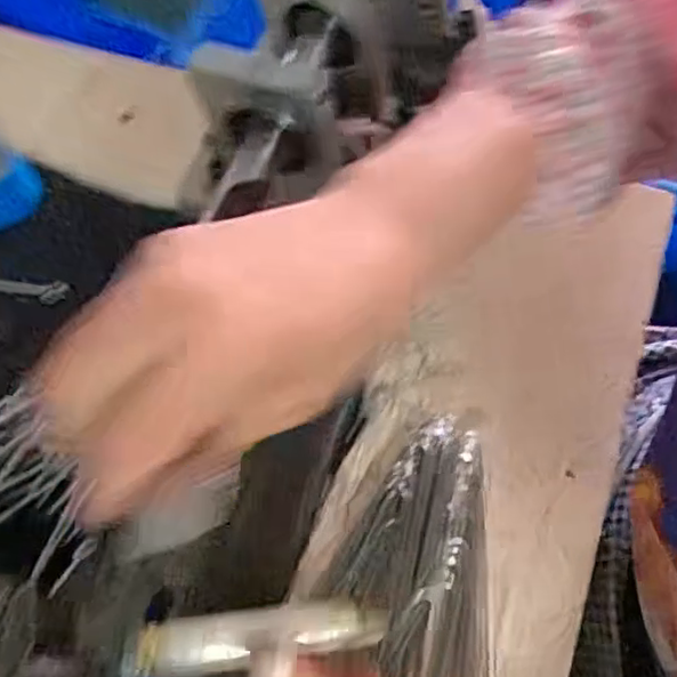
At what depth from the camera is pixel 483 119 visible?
28.9cm

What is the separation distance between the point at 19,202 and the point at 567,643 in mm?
441

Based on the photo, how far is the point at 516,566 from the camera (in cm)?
38.2

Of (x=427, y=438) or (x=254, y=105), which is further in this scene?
(x=427, y=438)

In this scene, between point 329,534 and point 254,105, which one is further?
point 329,534

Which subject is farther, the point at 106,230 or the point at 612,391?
the point at 106,230

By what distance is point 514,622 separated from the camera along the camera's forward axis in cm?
37.2

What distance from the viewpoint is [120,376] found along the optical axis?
22.2cm

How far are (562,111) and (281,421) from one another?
16.7 cm

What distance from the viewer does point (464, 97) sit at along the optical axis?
0.293 m

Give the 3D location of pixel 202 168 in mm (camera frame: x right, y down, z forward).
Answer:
(-67, -87, 404)

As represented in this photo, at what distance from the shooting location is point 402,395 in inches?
17.27

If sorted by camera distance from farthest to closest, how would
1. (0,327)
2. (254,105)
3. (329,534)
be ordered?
(0,327) → (329,534) → (254,105)

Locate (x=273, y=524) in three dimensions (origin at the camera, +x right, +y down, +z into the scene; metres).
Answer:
(-0.034, 0.108, 0.413)

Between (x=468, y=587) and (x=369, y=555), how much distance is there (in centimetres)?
5.8

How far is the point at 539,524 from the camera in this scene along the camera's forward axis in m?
0.393

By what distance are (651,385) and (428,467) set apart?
0.173m

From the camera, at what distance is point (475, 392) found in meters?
0.438

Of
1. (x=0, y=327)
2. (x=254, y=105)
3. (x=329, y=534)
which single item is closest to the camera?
(x=254, y=105)

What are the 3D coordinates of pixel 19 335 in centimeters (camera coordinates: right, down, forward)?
(-19.5, 0.1, 49.6)

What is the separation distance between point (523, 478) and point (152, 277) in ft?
0.859

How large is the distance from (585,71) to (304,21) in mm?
154

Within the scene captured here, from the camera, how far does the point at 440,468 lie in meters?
0.412
